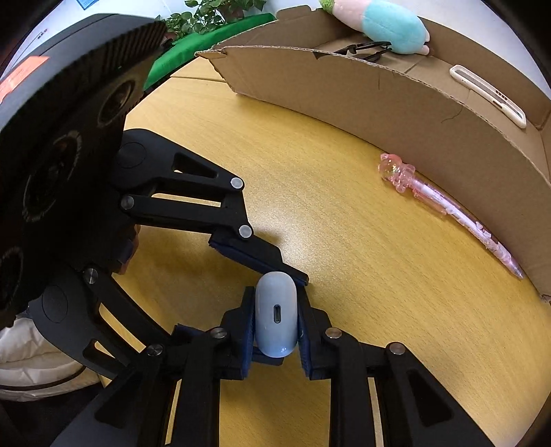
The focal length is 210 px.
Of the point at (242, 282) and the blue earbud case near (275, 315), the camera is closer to the blue earbud case near (275, 315).
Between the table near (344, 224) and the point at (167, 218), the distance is 114 millimeters.
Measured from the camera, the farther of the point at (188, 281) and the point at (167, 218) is the point at (188, 281).
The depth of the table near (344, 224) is 144 millimeters.
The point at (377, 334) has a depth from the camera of 111 millimeters.
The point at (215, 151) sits 210 millimeters from the camera.
